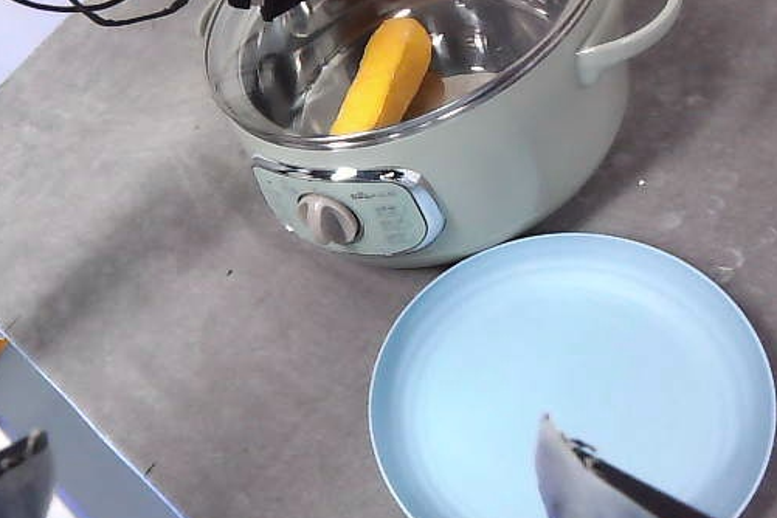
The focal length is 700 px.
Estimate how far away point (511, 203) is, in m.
0.404
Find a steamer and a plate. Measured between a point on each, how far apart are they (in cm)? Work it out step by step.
Steamer: at (475, 148), depth ≈ 36.6 cm
Plate: at (569, 396), depth ≈ 38.6 cm
Gap in the image plane ≈ 14.4 cm
Depth gap = 38.6 − 36.6 = 2.0 cm
Distance = √(gap in the image plane² + depth gap²) = √(14.4² + 2.0²) = 14.5 cm
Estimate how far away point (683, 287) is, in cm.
38.0
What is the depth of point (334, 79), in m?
0.513
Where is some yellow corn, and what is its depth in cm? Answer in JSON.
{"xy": [380, 78], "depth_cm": 46.1}
